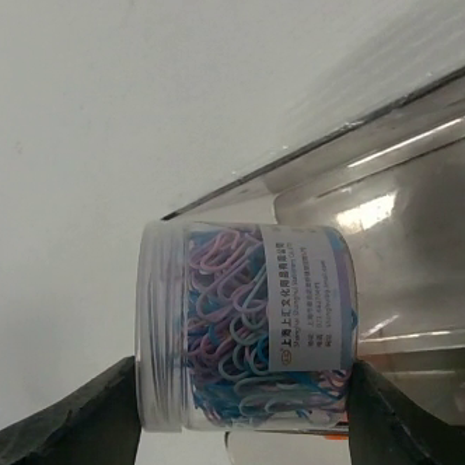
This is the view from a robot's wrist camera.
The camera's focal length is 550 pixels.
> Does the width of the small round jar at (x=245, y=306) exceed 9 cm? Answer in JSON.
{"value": false}
